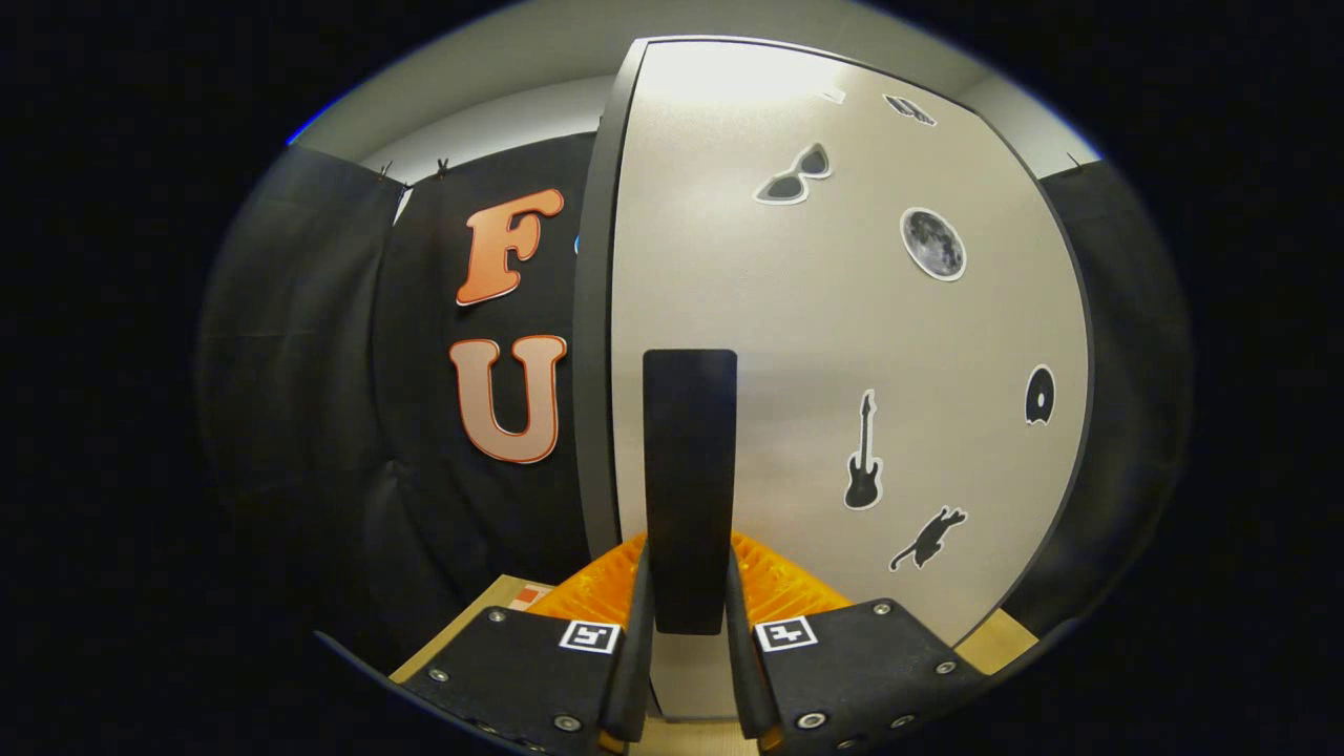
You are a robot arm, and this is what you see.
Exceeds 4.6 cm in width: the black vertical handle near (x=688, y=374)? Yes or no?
no
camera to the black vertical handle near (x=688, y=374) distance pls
That's 10.2 cm.
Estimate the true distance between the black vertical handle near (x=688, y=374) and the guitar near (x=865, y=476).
Just about 10.7 cm.
